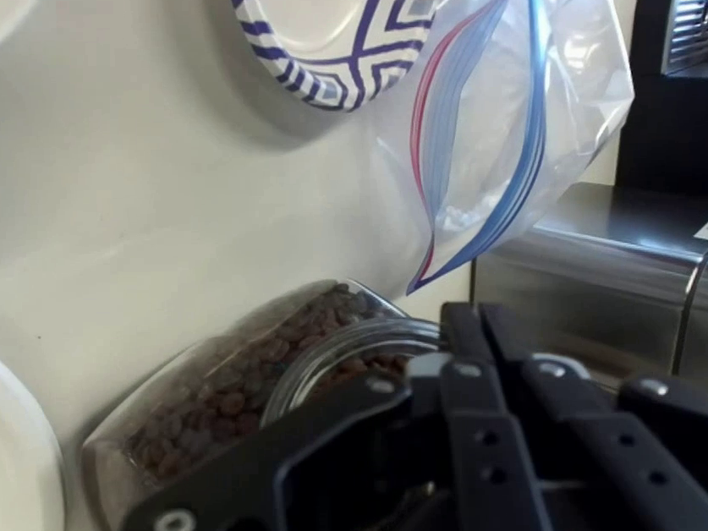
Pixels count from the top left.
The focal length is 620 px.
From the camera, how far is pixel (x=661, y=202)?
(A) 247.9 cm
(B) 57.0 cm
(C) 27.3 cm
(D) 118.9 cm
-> (B) 57.0 cm
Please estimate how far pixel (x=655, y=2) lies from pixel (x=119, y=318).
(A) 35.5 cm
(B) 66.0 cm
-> (B) 66.0 cm
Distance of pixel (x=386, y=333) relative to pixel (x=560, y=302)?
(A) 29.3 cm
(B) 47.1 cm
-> (A) 29.3 cm
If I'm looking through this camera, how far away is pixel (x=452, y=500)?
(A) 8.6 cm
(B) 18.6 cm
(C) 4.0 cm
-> (A) 8.6 cm
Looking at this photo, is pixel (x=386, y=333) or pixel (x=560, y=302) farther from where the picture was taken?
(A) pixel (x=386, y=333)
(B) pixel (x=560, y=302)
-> (B) pixel (x=560, y=302)
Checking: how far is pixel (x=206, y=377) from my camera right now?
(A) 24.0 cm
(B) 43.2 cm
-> (A) 24.0 cm
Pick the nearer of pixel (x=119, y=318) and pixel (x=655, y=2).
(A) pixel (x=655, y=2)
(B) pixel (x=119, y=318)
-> (B) pixel (x=119, y=318)
